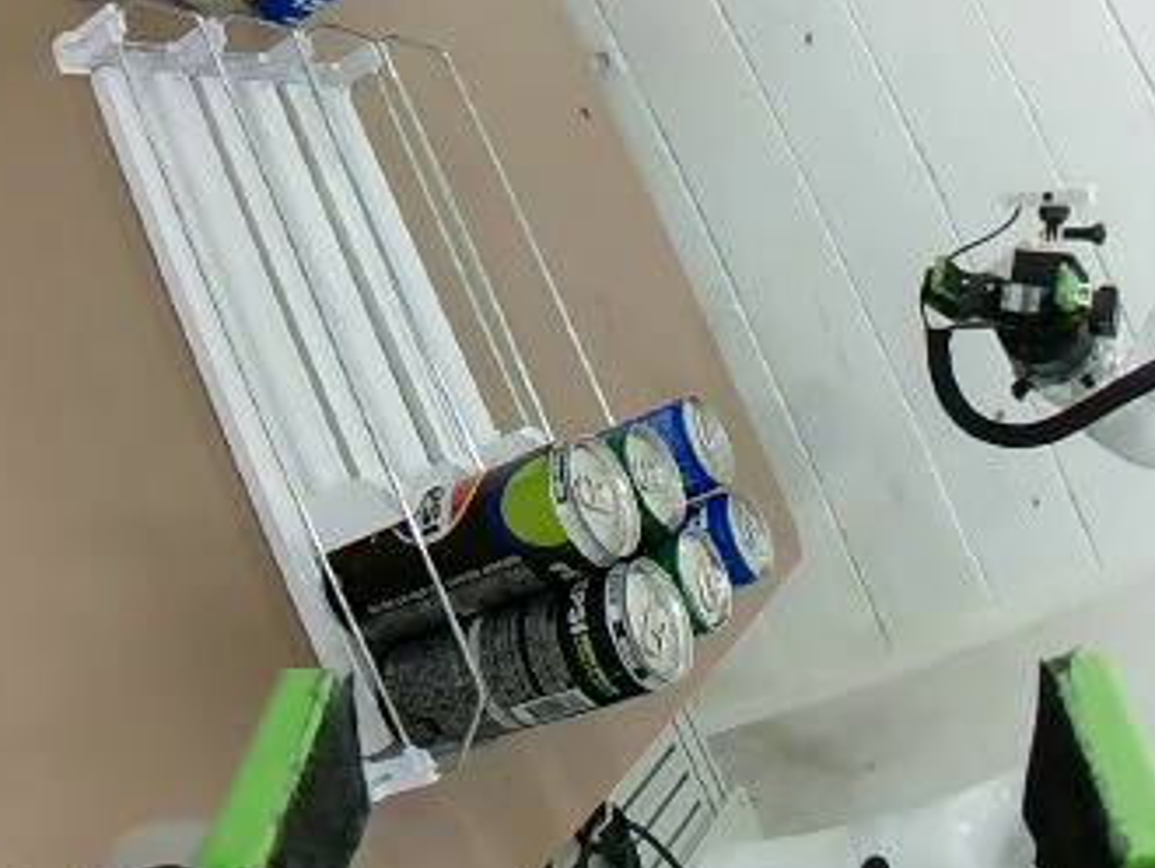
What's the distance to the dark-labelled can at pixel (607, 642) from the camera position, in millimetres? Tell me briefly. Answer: The dark-labelled can at pixel (607, 642) sits 488 millimetres from the camera.
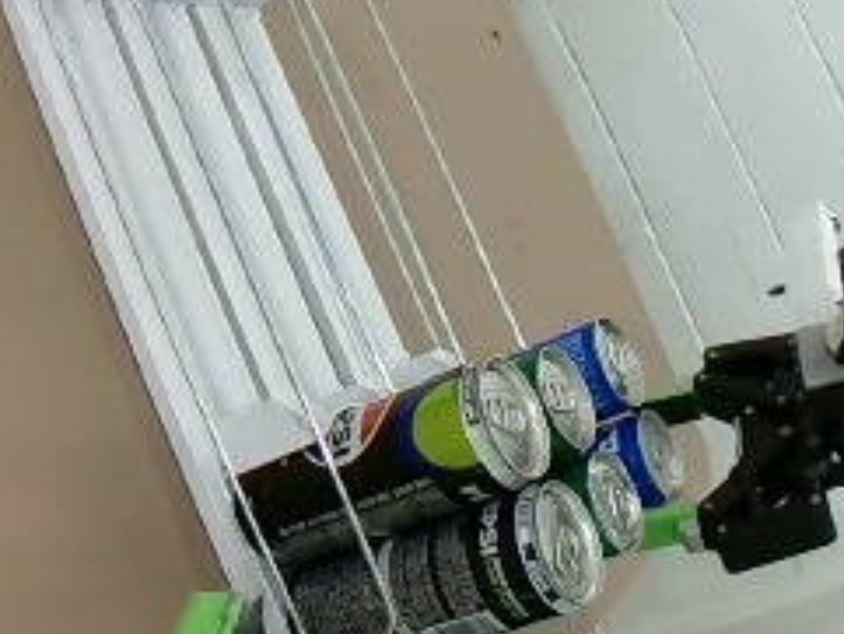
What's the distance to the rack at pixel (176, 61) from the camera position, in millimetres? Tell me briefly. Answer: The rack at pixel (176, 61) sits 672 millimetres from the camera.
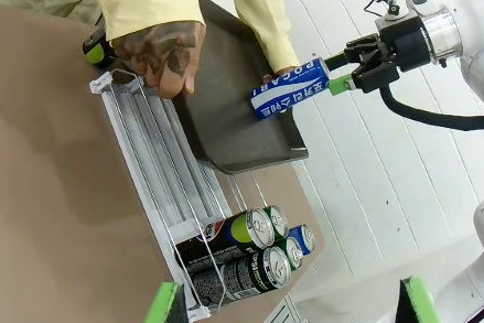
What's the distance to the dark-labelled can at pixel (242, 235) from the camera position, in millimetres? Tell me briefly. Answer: The dark-labelled can at pixel (242, 235) sits 494 millimetres from the camera.
